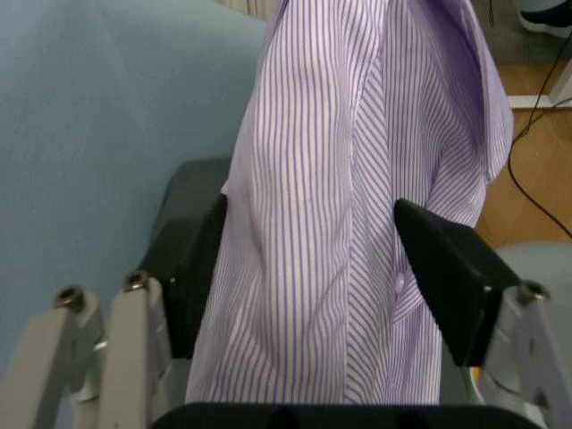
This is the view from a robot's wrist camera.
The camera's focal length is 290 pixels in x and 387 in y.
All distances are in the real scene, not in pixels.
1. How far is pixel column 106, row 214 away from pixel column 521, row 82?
Roughly 166.9 cm in a straight line.
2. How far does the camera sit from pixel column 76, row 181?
Estimated at 47.9 cm.
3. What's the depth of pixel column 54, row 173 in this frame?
About 44.0 cm from the camera.
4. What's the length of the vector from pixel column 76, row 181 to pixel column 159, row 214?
Around 22.4 cm.
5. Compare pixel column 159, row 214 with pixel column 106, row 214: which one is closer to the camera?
Looks like pixel column 106, row 214.
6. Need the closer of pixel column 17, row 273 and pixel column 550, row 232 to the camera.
Pretty sure it's pixel column 17, row 273.
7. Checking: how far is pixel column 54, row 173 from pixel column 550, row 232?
Roughly 139.7 cm in a straight line.
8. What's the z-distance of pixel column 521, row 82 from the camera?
It's about 130.5 cm away.
